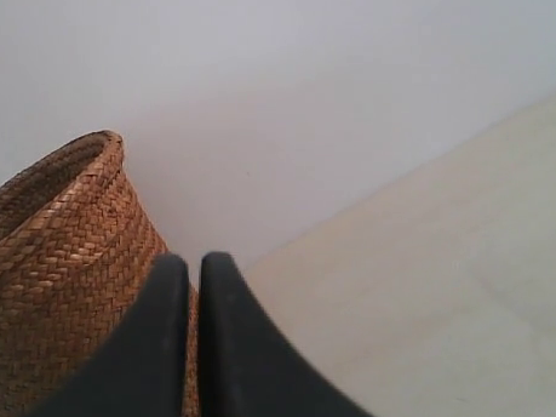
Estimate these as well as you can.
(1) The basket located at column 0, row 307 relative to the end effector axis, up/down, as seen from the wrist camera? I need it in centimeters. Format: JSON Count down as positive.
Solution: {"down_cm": 18.7}
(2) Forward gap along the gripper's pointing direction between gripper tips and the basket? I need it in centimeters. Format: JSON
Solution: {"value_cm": 25.2}
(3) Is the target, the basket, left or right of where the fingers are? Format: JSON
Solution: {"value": "left"}
